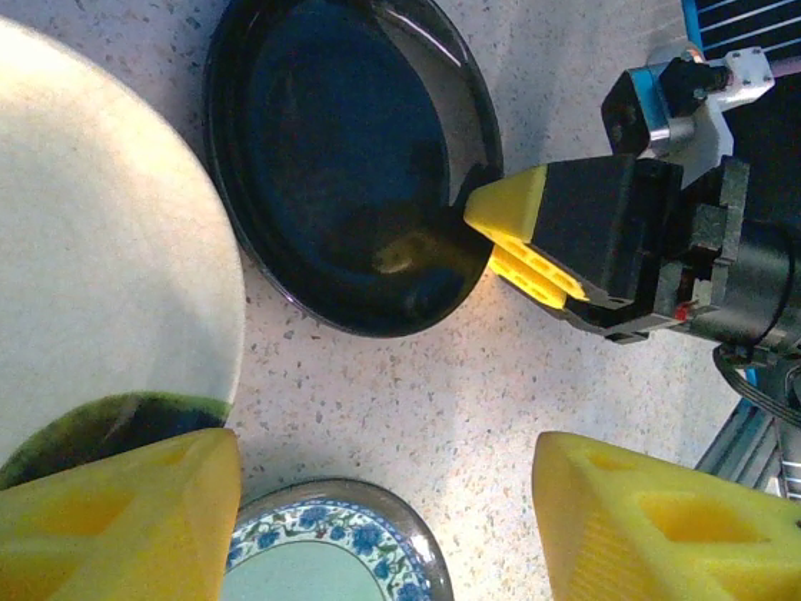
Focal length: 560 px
**Question:** Which half of the photo, left or right, would you crop off to keep the part of the white plate at column 49, row 242?
a: right b: left
**Answer:** a

**Question:** As a diptych made by cutting this image in two, which panel shows the part of the white plate at column 49, row 242, right or left?
a: left b: right
**Answer:** a

